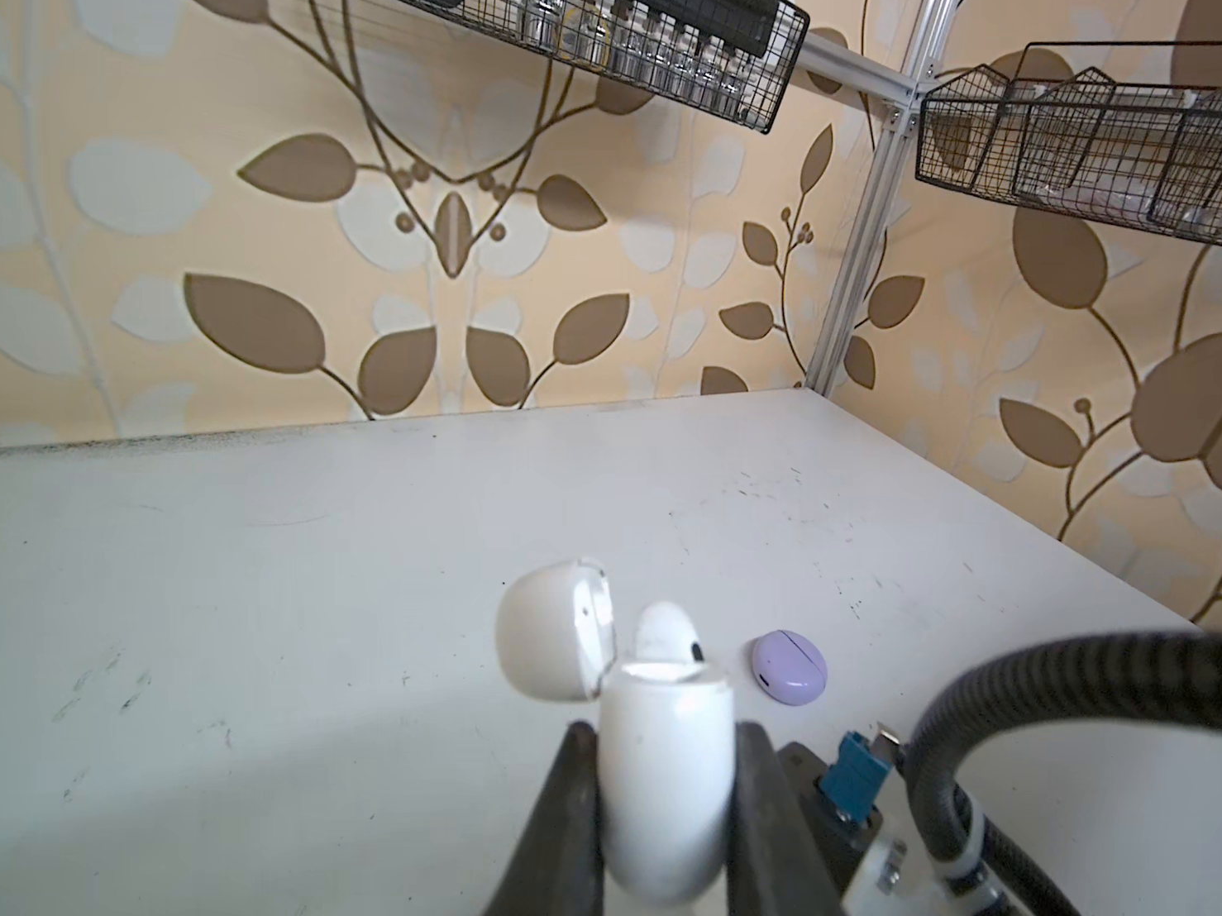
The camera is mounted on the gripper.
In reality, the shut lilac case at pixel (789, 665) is 4.9 centimetres wide.
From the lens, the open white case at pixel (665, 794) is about 7.3 centimetres away.
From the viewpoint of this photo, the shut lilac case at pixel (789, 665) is 36.0 centimetres away.
